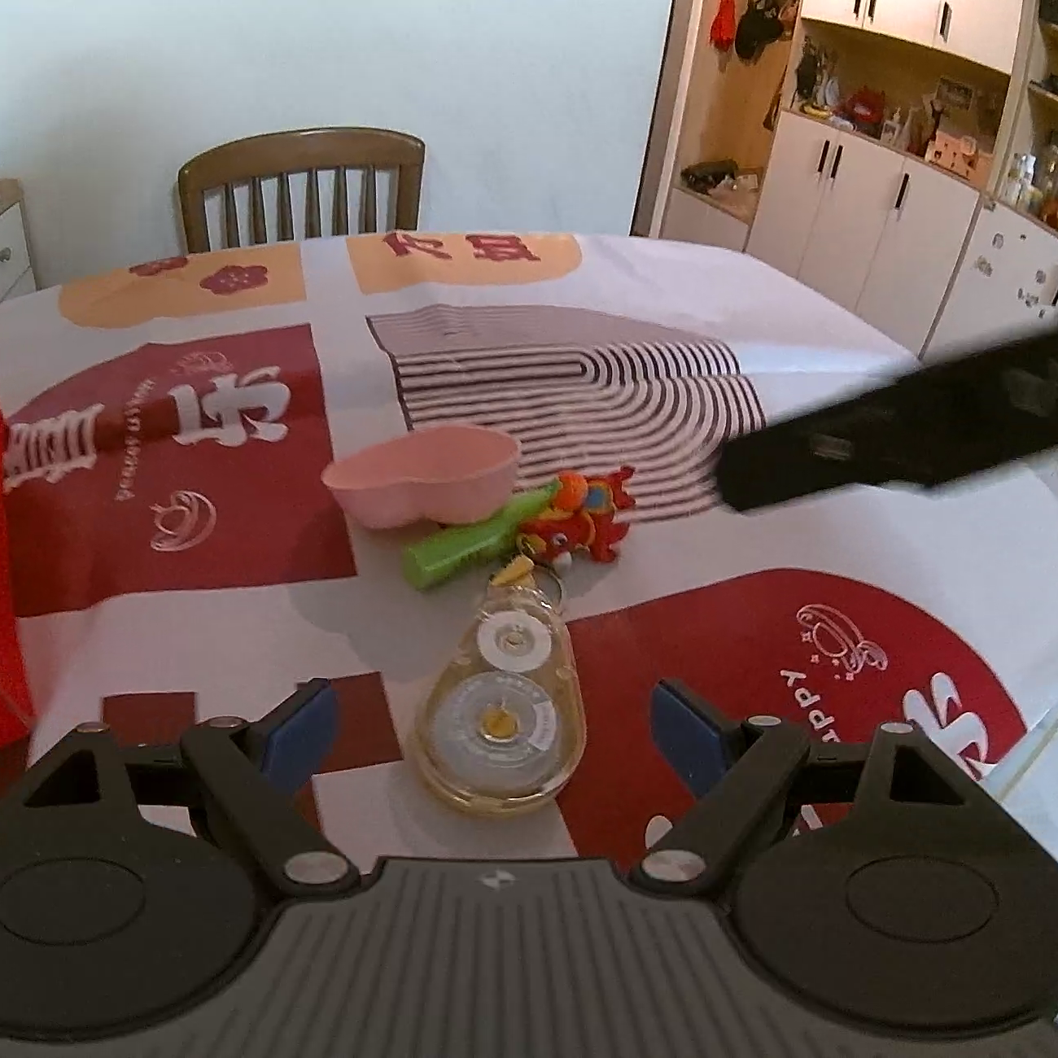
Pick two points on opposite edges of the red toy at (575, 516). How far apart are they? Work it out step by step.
Actual span ≈ 2.9 cm
Edge pixels: (573, 472), (577, 550)
Apparent span = sqrt((577 - 573)^2 + (550 - 472)^2) = 78 px
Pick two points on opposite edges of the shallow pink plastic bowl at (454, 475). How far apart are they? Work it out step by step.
Actual span ≈ 7.1 cm
Edge pixels: (323, 482), (516, 470)
Apparent span = sqrt((516 - 323)^2 + (482 - 470)^2) = 193 px
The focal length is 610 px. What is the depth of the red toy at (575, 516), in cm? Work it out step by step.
Distance from the camera = focal length * actual span / apparent span = 610 * 2.9 / 78 = 22.7 cm
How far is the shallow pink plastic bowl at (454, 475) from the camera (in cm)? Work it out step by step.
Distance from the camera = focal length * actual span / apparent span = 610 * 7.1 / 193 = 22.4 cm
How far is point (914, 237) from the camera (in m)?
1.494
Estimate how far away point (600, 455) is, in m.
0.280
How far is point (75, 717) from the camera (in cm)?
15.3
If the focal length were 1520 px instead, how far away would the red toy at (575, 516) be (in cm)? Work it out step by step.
Distance from the camera = focal length * actual span / apparent span = 1520 * 2.9 / 78 = 56.5 cm
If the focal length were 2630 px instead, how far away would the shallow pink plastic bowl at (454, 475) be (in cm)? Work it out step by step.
Distance from the camera = focal length * actual span / apparent span = 2630 * 7.1 / 193 = 96.8 cm
